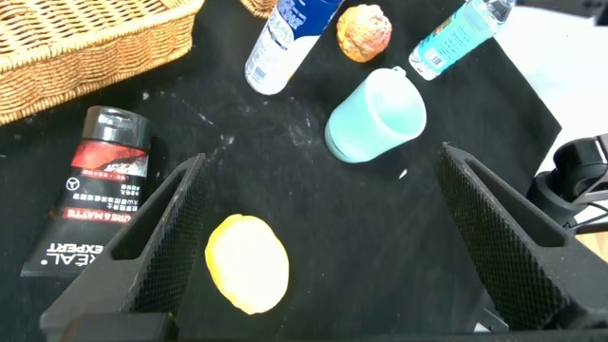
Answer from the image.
What's the camera depth reading for the lemon at x=246, y=263 in meters? about 0.234 m
Could you work out the distance between the tube at x=90, y=199 and the surface at x=133, y=303 in meters? about 0.189 m
What's the distance to the tube at x=90, y=199 from the camera position in meters? about 0.221 m
